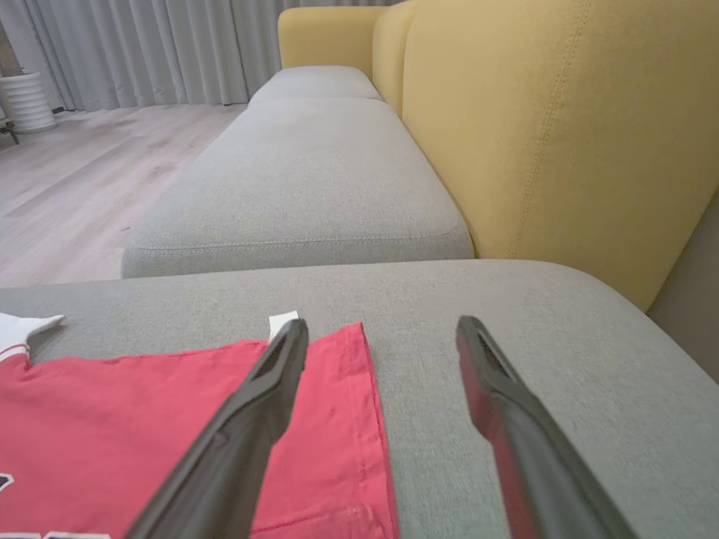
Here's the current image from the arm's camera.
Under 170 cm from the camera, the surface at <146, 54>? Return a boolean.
false
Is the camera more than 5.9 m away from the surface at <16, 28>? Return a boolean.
false
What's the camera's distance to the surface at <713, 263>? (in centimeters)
~50.9 cm
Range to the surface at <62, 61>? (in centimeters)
~316.5 cm
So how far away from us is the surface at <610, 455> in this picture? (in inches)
~8.6 in
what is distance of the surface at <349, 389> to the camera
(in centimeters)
~25.5 cm
